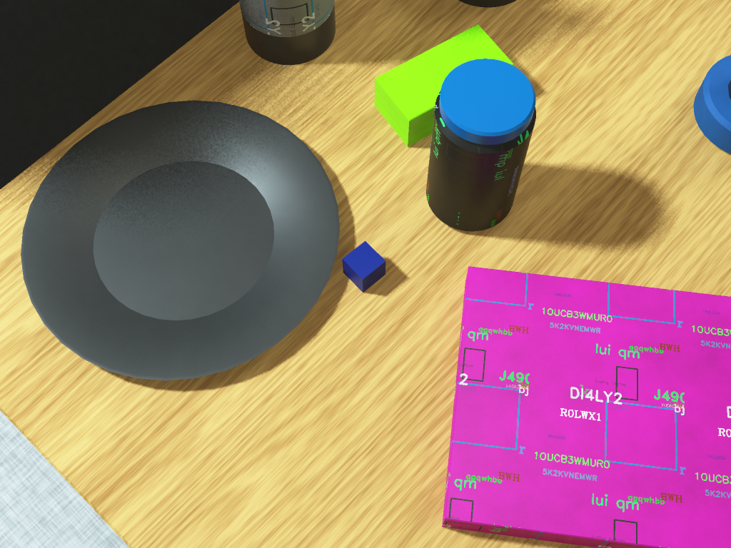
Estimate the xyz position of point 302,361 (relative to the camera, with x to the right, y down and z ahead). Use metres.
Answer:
(-0.051, 0.071, 0.747)

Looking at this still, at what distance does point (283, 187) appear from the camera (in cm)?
80.8

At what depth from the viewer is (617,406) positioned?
0.698 meters

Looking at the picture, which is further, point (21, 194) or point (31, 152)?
point (31, 152)

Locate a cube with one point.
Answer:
(364,266)

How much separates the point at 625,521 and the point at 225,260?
0.379 meters

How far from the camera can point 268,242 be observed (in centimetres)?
79.0

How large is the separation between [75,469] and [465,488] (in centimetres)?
29.8

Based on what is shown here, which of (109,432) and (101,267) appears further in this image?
(101,267)

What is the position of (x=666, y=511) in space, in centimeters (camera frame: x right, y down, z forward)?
(21.7, 17.1, 66.3)

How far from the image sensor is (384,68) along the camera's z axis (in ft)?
2.872

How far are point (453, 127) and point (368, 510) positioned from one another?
29.3 centimetres

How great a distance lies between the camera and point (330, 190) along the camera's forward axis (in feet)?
2.615

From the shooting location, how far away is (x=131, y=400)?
28.87 inches

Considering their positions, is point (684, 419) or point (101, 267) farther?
point (101, 267)

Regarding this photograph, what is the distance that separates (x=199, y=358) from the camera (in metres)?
0.733

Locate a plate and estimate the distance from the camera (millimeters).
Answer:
[180,240], 792 millimeters

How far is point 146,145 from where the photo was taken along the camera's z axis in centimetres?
82.7

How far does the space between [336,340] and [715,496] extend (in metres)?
0.310
